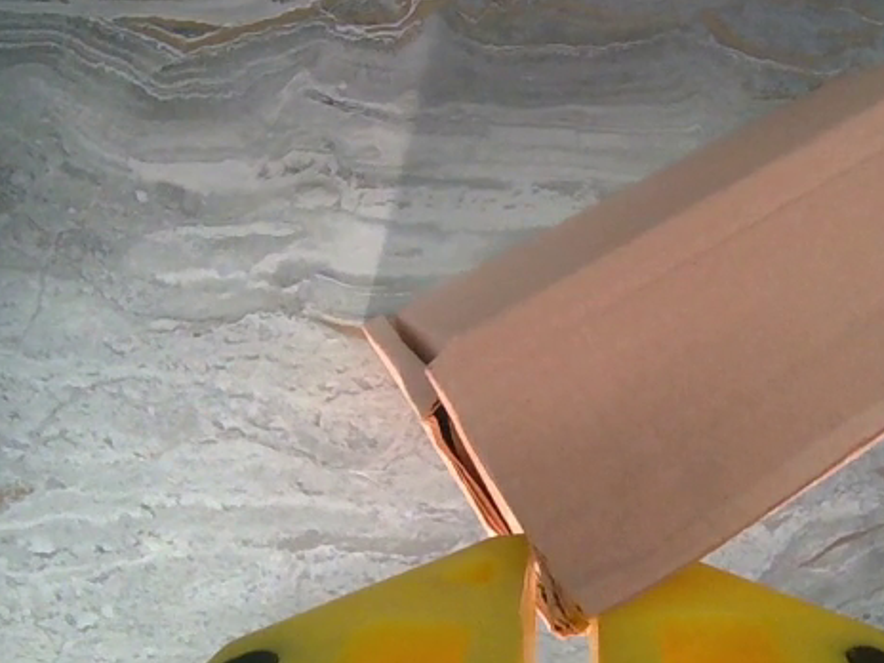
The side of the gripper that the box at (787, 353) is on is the right.
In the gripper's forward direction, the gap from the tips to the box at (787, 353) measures 2.2 cm.
